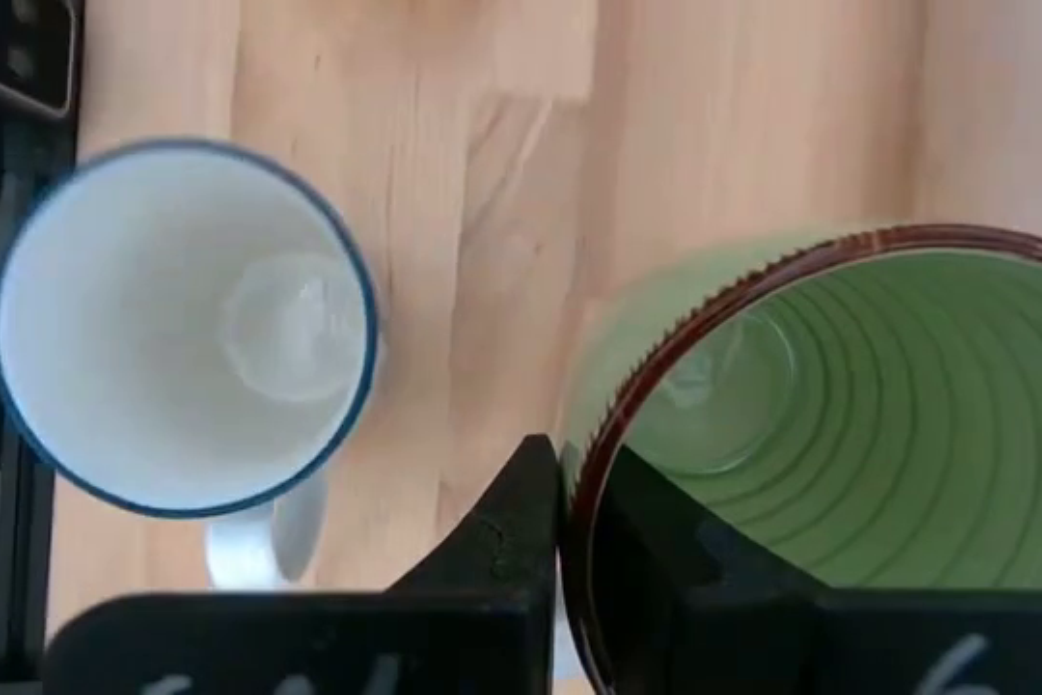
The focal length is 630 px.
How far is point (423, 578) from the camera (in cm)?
6.0
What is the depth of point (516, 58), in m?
0.25
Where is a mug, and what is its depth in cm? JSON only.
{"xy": [222, 367], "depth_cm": 23.9}
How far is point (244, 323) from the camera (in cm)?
24.6
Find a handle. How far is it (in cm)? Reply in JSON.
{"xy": [261, 539], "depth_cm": 15.1}
